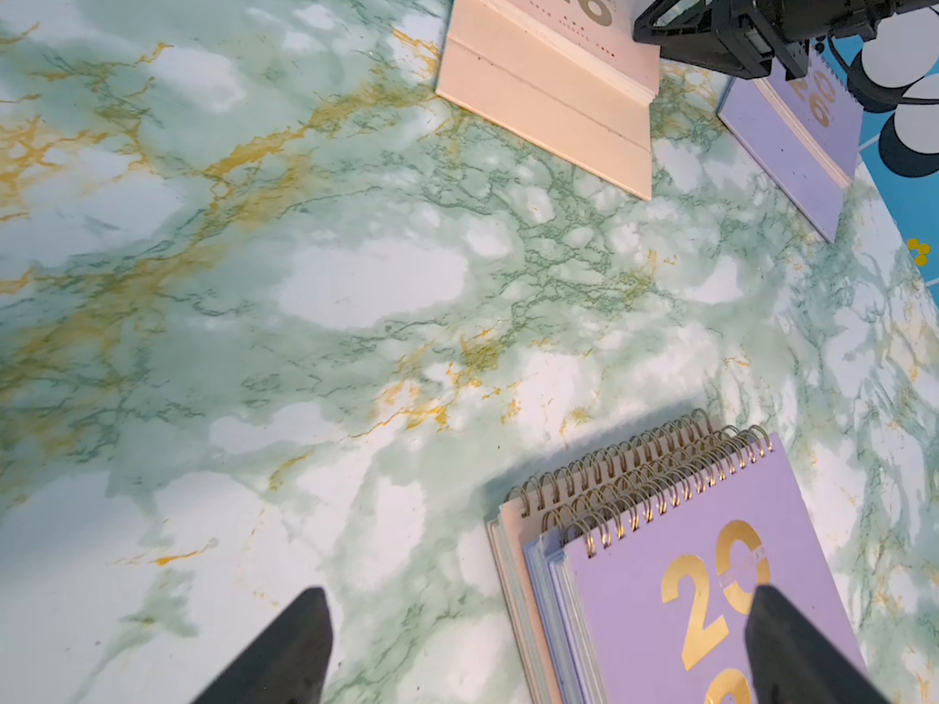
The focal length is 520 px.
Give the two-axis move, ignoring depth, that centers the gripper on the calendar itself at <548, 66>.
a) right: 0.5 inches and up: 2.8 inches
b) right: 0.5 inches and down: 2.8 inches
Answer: a)
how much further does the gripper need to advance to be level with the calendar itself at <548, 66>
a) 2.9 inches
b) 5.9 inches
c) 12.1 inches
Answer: c)
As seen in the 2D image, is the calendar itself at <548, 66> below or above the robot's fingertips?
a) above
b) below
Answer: a)
